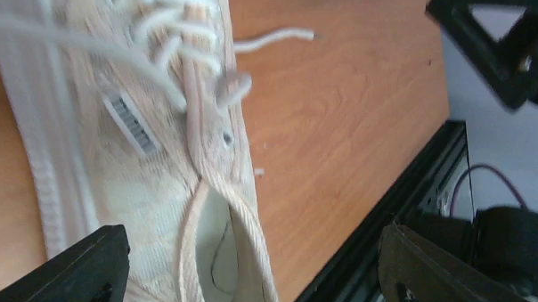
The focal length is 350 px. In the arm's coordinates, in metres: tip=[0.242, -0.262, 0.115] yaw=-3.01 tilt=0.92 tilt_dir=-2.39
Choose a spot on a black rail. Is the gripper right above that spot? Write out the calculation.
Black rail: at (338, 278)
Spot straight below the gripper: (129, 209)
Gap right in the picture ~ 0.229 m
Gap up in the picture ~ -0.105 m
Picture right, in the arm's axes = (cos(yaw), sin(yaw)) = (cos(-3.01), sin(-3.01)) = (-0.991, -0.131)
Picture up, in the arm's axes = (-sin(yaw), cos(yaw)) = (0.131, -0.991)
Move = gap right * picture right + gap up * picture up = 0.229 * (-0.991, -0.131) + (-0.105) * (0.131, -0.991) = (-0.241, 0.074) m
New position = tip + move = (0.242, -0.262) + (-0.241, 0.074) = (0.001, -0.188) m
Length of the move = sqrt((-0.241)**2 + 0.074**2) = 0.252 m
Lined up (within 0.02 m)? 0.252 >= 0.02, so no
